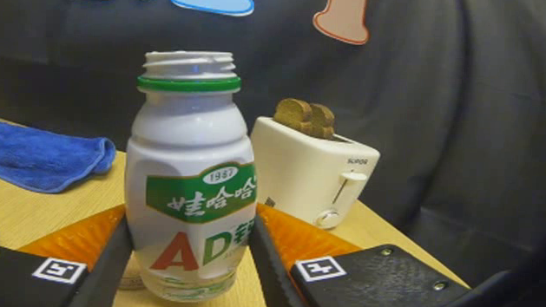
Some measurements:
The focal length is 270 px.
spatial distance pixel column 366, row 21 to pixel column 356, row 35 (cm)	6.1
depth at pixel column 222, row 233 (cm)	11.1
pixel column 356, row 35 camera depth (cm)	50.5
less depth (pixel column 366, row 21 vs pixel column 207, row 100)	pixel column 207, row 100
